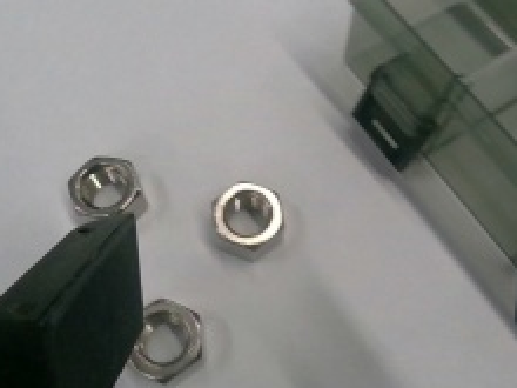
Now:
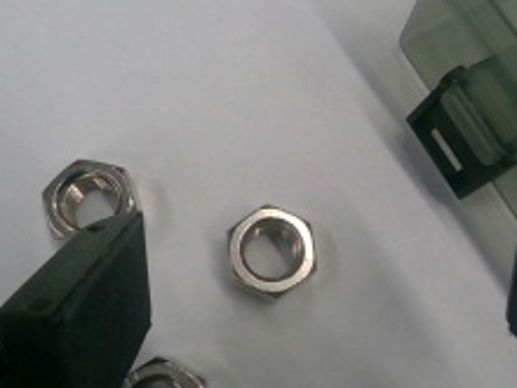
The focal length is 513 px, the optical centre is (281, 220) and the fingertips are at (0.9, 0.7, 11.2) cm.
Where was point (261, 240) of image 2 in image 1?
[239, 206]
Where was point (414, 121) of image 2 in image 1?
[357, 113]
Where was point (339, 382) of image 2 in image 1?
[310, 317]
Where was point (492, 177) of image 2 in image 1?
[418, 147]
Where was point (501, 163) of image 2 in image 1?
[420, 132]
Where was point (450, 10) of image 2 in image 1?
[371, 28]
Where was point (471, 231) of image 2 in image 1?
[412, 198]
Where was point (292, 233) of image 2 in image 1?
[262, 200]
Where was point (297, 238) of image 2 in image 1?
[266, 203]
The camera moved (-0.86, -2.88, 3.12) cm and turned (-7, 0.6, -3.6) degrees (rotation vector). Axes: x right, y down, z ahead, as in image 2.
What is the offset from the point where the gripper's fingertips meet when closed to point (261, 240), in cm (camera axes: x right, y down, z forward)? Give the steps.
In image 1: (239, 206)
Lens distortion: small
Without the rotation = (239, 206) rotated by (7, -0.6, 3.6) degrees = (236, 140)
Parallax in y = 140 - 240 = -100 px
Pixels from centre = 140 - 220 = -80 px
Depth = (focal length × move down - pixels from centre × move ahead) / parallax = (513 × (-2.88) - (-80) × 3.12) / (-100) = (-1477.44 - (-249.6)) / (-100) = -1227.84 / (-100) = 12.3 cm
Right of the camera = (x - centre x) × depth / focal length = (261 - 281) × 12.3 / 513 = -0.5 cm
Down from the camera = (y - centre y) × depth / focal length = (240 - 220) × 12.3 / 513 = 0.5 cm
From the fingertips = (right, down, depth) - fingertips = (-0.5, 0.5, 12.3) - (0.9, 0.7, 11.2) = (-1.4, -0.2, 1.1) cm
Is that point where the fingertips would close? maybe
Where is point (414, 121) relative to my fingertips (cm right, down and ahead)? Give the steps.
In image 1: (357, 113)
Lens distortion: small
Without the rotation = (357, 113) rotated by (7, -0.6, 3.6) degrees = (363, 51)
Parallax in y = 51 - 121 = -70 px
Pixels from centre = 51 - 220 = -169 px
Depth = (focal length × move down - pixels from centre × move ahead) / parallax = (513 × (-2.88) - (-169) × 3.12) / (-70) = (-1477.44 - (-527.28)) / (-70) = -950.16 / (-70) = 13.6 cm
Right of the camera = (x - centre x) × depth / focal length = (414 - 281) × 13.6 / 513 = 3.5 cm
Down from the camera = (y - centre y) × depth / focal length = (121 - 220) × 13.6 / 513 = -2.6 cm
From the fingertips = (right, down, depth) - fingertips = (3.5, -2.6, 13.6) - (0.9, 0.7, 11.2) = (2.6, -3.3, 2.4) cm
Is that point where the fingertips would close? no
